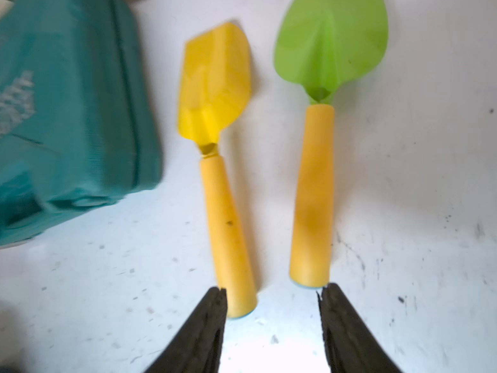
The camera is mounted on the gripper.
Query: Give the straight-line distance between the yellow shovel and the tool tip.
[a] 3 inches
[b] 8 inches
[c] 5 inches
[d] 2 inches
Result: c
